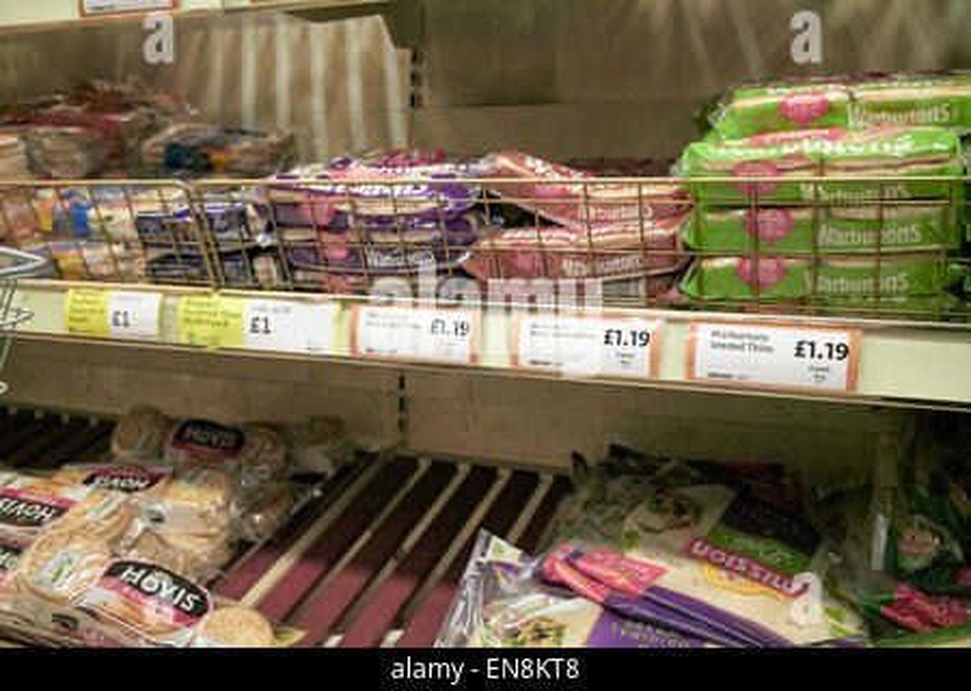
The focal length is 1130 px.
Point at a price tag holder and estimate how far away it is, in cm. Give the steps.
Position in the image: (775, 355)
Endpoints: (689, 350), (857, 361)
Size in the image = sqrt((857 - 689)^2 + (361 - 350)^2) = 168 px
True size: about 12.3 cm
Distance = focal length * true size / size in the image = 1130 * 12.3 / 168 = 82.7 cm
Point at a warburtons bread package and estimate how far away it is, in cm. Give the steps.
Position in the image: (579, 193)
Endpoints: (484, 175), (680, 212)
Size in the image = sqrt((680 - 484)^2 + (212 - 175)^2) = 199 px
True size: about 16.4 cm
Distance = focal length * true size / size in the image = 1130 * 16.4 / 199 = 93.1 cm
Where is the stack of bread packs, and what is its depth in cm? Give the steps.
Position in the image: (579, 232)
Endpoints: (493, 212), (689, 255)
Size in the image = sqrt((689 - 493)^2 + (255 - 212)^2) = 201 px
True size: about 16.3 cm
Distance = focal length * true size / size in the image = 1130 * 16.3 / 201 = 91.6 cm
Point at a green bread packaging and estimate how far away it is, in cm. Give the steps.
Position in the image: (823, 227)
Endpoints: (685, 229), (961, 227)
Size in the image = sqrt((961 - 685)^2 + (229 - 227)^2) = 276 px
True size: about 20.3 cm
Distance = focal length * true size / size in the image = 1130 * 20.3 / 276 = 83.1 cm
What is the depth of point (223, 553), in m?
1.208
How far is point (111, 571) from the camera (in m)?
1.072
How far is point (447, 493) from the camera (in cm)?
132.0
